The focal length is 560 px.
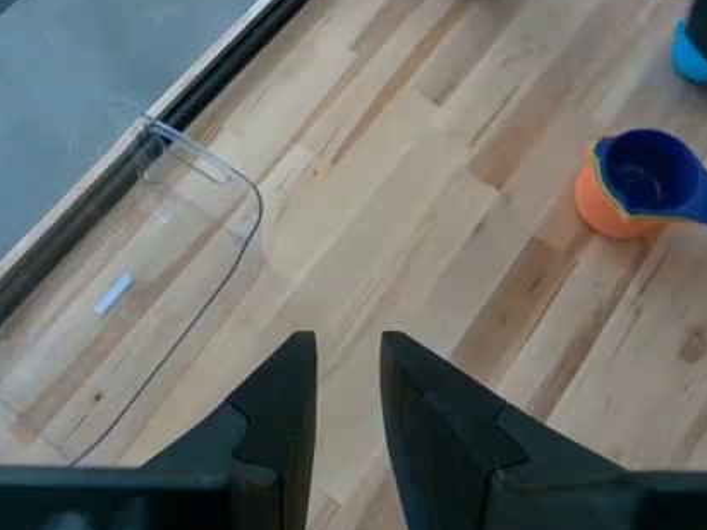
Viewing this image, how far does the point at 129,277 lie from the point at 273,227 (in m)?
0.134

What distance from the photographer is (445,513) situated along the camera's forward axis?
0.239 feet

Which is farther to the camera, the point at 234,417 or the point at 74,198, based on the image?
the point at 74,198

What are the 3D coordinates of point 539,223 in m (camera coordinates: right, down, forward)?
(0.162, -0.036, 0.504)

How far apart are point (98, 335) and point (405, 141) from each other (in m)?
0.326

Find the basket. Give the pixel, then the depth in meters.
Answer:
[114,311], 0.460 meters

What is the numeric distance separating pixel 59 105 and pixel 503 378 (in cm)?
156.7

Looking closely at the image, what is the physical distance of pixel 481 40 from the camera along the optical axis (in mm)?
571

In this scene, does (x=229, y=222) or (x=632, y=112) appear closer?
(x=229, y=222)

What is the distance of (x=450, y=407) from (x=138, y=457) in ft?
1.353

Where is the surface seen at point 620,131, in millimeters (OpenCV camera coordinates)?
(248, -125, 540)

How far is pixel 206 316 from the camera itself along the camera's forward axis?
1.516 ft

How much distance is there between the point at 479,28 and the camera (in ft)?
1.892

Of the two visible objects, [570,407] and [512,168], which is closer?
[570,407]

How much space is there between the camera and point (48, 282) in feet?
1.524

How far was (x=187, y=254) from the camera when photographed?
1.575ft

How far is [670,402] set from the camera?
0.456 metres

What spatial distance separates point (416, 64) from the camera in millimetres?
559
